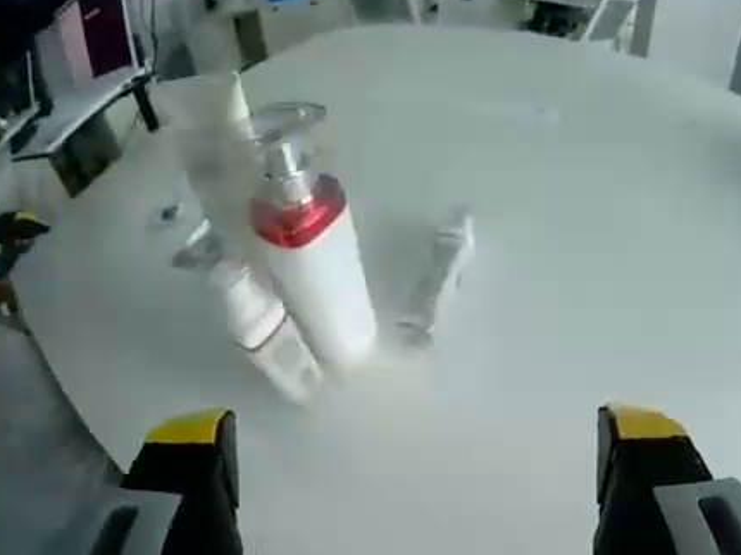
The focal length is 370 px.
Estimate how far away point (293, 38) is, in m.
2.43
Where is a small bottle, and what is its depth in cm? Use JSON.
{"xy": [261, 326], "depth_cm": 15.2}
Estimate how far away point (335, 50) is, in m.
0.80
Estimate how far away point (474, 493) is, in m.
0.17
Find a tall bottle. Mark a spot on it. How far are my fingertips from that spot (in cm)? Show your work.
Where the fingertips would meet: at (445, 403), depth ≈ 12.8 cm
Tall bottle: at (304, 226), depth ≈ 14.3 cm
Forward = object depth - fingertip depth = 14.3 - 12.8 = 1.5 cm
Right of the fingertips ≈ -5.6 cm
Down from the fingertips ≈ -6.7 cm
Total distance = √(forward² + right² + down²) = √(1.5² + (-5.6)² + (-6.7)²) = 8.9 cm
